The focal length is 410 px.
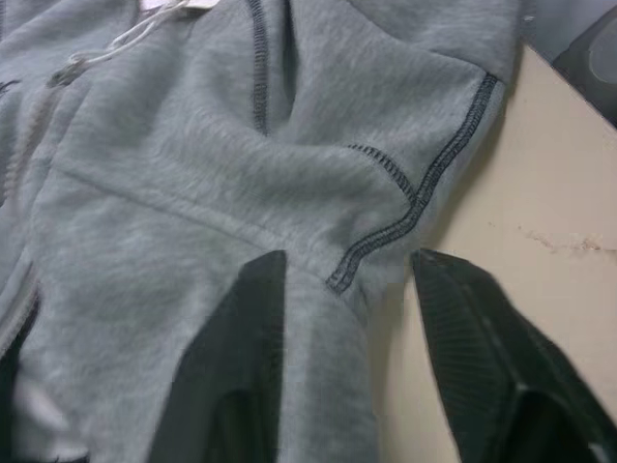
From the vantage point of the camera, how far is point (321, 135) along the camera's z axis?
0.167 meters

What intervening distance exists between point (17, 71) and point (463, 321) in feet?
0.832

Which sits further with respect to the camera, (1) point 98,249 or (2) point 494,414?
(1) point 98,249

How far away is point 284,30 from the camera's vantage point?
18.3 cm

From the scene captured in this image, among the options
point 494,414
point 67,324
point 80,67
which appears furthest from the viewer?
point 80,67

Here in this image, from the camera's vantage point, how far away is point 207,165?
163 mm

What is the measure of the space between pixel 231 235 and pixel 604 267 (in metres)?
0.139

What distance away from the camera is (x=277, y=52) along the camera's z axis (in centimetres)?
18.0

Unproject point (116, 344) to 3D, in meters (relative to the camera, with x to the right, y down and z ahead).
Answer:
(-0.067, 0.039, 0.141)

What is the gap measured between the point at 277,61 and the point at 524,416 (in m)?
0.163

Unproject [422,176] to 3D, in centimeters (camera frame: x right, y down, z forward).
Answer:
(4.4, -2.1, 16.0)

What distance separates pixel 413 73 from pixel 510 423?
143mm

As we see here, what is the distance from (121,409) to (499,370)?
0.401 ft

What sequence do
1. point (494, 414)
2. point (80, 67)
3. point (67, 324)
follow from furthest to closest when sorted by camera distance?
point (80, 67) → point (67, 324) → point (494, 414)

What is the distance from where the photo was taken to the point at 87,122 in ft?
0.575

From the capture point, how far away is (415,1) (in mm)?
180

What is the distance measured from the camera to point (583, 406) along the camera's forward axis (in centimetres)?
5.8

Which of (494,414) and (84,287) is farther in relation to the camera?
(84,287)

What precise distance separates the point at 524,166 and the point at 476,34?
0.197 feet

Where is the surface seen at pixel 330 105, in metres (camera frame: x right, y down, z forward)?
(0.009, -0.052, 0.168)

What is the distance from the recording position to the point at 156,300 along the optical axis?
0.143 m

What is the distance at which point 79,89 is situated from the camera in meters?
0.182

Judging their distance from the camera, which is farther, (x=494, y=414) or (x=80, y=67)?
(x=80, y=67)
